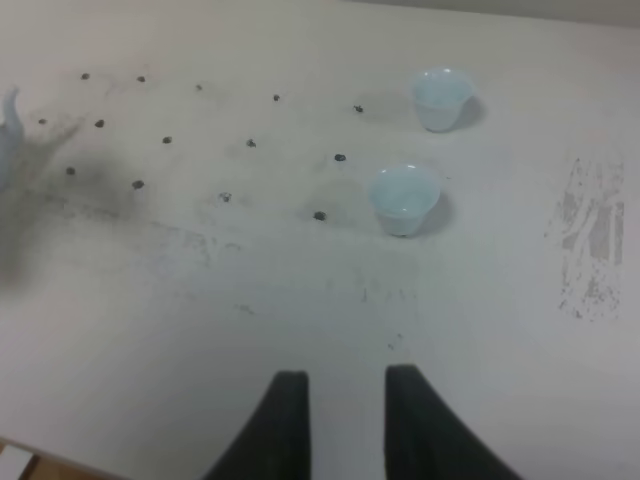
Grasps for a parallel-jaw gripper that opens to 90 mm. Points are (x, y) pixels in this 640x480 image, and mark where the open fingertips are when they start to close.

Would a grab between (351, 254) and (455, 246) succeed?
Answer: No

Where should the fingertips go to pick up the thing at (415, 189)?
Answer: [[352, 208], [450, 216]]

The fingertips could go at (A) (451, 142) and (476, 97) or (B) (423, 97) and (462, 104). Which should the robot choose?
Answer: A

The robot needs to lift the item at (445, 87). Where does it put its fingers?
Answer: [[394, 108], [481, 115]]

